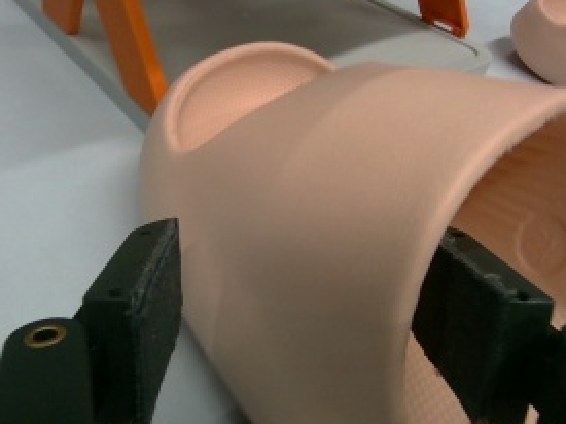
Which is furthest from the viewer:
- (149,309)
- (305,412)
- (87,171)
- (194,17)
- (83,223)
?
(194,17)

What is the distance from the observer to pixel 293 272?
90 mm

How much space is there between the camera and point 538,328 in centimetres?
6.9

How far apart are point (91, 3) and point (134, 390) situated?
290 mm

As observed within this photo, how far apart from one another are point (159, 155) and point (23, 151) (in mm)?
91

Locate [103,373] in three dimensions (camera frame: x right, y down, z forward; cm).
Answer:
(-2.8, 2.5, 6.6)

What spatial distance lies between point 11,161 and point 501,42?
35.8 centimetres

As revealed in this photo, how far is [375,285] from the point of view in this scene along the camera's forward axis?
67 millimetres

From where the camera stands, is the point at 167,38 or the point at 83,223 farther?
the point at 167,38

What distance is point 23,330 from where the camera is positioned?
6.1 cm

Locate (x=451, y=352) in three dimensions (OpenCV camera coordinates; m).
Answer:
(0.030, 0.025, 0.081)

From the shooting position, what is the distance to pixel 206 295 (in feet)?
0.32

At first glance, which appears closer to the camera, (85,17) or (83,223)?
(83,223)

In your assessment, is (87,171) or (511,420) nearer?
(511,420)

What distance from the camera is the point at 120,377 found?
0.07 meters

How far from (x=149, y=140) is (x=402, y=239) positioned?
0.356ft

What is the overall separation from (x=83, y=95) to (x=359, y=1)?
23.5 cm

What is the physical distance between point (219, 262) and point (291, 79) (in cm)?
11.0

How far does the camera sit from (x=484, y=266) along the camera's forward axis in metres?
0.08

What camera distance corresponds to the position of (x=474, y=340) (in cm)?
7.5

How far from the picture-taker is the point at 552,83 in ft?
1.04

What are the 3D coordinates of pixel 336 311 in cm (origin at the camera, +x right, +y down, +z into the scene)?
(0.9, 1.6, 7.4)

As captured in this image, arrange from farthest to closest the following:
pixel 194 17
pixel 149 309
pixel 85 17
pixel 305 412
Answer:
pixel 194 17, pixel 85 17, pixel 305 412, pixel 149 309
